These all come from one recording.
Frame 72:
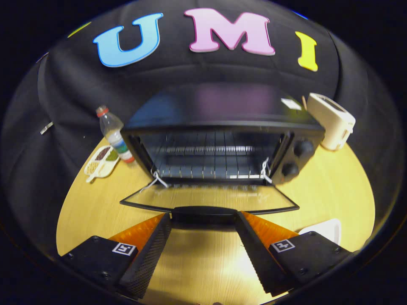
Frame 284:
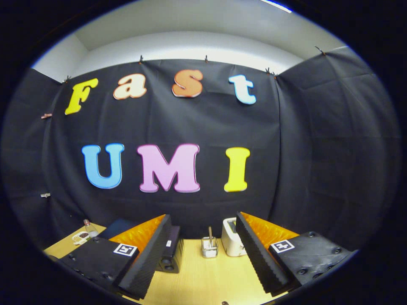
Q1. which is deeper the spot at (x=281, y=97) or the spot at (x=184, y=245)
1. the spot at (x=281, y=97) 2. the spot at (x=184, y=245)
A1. 1.

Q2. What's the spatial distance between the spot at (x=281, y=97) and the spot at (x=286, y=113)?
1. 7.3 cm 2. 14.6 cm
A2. 2.

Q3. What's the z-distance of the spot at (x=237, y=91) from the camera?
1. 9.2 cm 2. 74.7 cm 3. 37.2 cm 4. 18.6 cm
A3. 2.

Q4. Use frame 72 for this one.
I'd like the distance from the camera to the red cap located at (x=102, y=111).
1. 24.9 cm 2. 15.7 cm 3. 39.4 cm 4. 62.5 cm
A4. 1.

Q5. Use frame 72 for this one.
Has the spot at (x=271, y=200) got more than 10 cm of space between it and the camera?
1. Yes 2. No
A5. 1.

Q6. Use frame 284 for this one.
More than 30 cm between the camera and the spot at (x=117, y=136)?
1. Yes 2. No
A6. 1.

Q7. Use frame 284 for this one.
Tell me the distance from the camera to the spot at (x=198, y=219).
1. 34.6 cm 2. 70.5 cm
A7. 2.

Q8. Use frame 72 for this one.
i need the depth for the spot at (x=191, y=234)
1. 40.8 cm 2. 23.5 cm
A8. 2.

